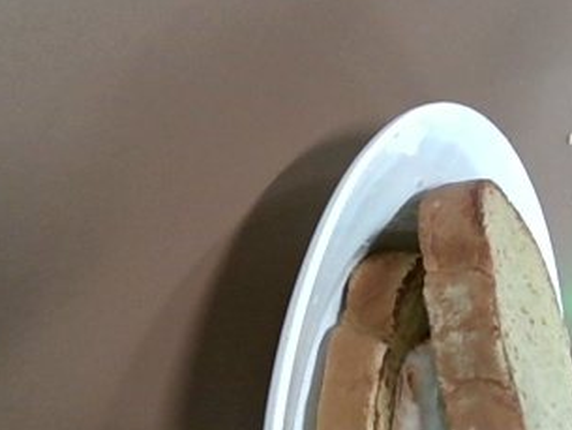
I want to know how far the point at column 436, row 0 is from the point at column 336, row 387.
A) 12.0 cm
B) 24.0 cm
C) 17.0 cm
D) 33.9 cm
C) 17.0 cm
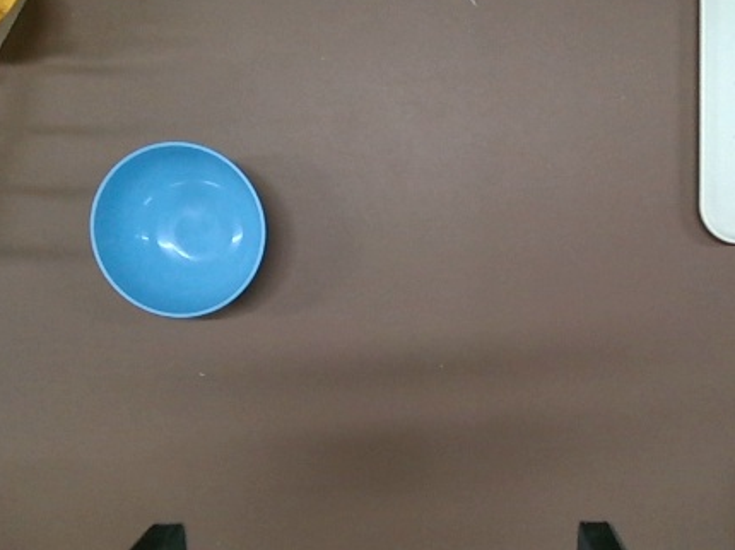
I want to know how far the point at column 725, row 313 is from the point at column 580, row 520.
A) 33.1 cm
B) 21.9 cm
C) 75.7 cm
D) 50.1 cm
B) 21.9 cm
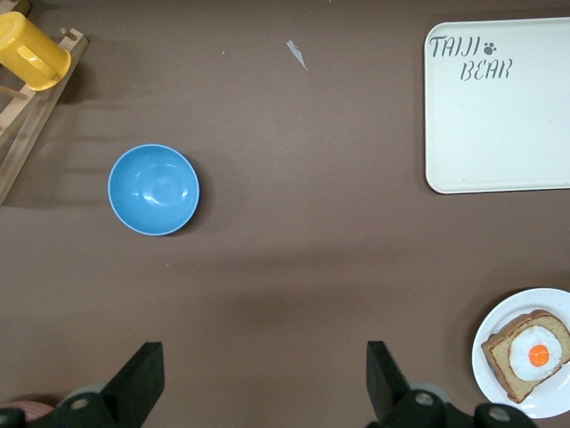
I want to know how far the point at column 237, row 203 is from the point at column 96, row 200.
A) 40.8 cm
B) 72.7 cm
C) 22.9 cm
C) 22.9 cm
